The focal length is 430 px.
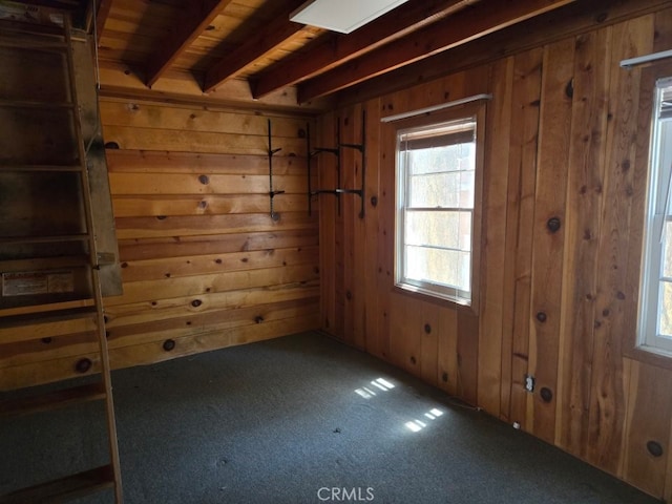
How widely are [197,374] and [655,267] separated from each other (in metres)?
3.09

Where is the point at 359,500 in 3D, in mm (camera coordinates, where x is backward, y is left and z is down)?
(-1981, -109, 1150)

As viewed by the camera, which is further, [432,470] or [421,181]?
[421,181]

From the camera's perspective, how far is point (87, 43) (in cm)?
178

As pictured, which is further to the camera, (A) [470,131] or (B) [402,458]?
(A) [470,131]

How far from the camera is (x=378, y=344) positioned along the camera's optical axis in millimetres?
3691

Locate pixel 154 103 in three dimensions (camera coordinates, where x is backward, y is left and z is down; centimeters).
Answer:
(-347, 147, -121)

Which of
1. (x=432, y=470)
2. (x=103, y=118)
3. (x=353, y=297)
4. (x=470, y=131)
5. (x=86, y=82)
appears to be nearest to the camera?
(x=86, y=82)

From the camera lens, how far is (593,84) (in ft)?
6.85

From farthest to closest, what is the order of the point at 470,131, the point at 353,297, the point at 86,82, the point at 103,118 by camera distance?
the point at 353,297, the point at 103,118, the point at 470,131, the point at 86,82

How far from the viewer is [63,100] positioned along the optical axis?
1712 millimetres

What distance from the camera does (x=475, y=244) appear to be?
2.74 metres

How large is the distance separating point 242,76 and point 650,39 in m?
2.72

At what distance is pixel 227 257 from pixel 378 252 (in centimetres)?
140

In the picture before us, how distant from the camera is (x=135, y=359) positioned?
11.8ft

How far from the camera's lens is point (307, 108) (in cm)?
393

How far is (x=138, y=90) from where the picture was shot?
324 centimetres

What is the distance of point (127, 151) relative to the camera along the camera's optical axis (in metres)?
3.40

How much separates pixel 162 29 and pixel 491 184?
2.17 m

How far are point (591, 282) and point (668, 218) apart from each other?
0.44m

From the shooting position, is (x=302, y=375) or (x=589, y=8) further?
(x=302, y=375)

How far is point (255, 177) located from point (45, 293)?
2.45m

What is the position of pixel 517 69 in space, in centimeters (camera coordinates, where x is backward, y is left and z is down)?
(-242, -103, -103)
